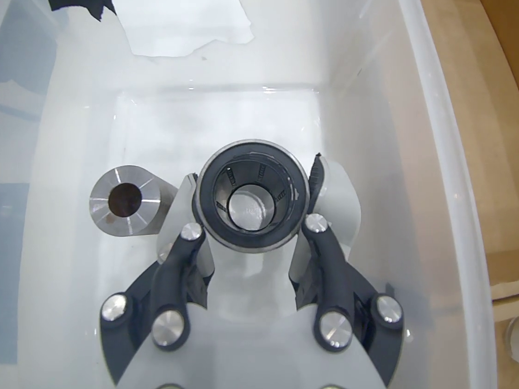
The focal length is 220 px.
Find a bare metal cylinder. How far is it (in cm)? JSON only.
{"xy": [123, 207], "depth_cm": 12.3}
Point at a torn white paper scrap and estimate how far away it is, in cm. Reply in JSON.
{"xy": [182, 13], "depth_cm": 12.2}
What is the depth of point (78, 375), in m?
0.139
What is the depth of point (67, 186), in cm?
16.5
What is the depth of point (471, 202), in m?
0.073
